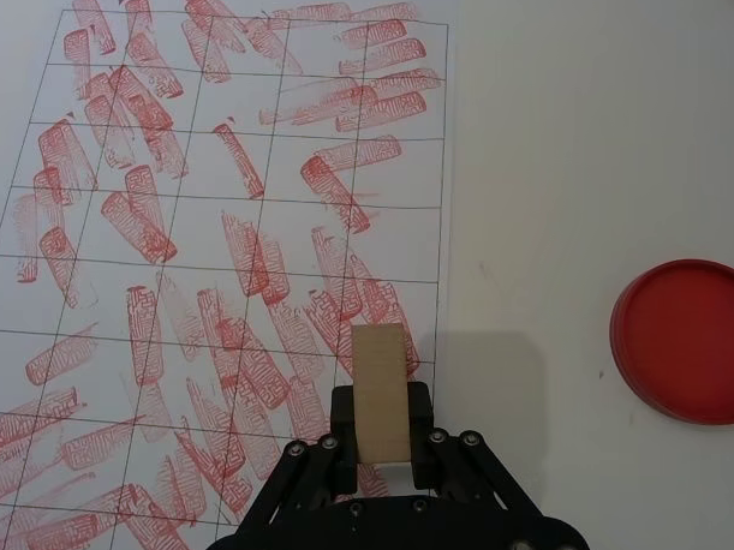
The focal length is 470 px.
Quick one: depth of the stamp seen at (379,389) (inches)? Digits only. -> 6.6
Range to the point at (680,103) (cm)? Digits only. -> 19.2
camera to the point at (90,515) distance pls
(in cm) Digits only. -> 17.3
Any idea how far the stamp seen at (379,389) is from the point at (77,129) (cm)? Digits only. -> 16.5
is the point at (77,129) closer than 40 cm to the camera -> Yes
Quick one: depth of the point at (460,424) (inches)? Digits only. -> 6.9
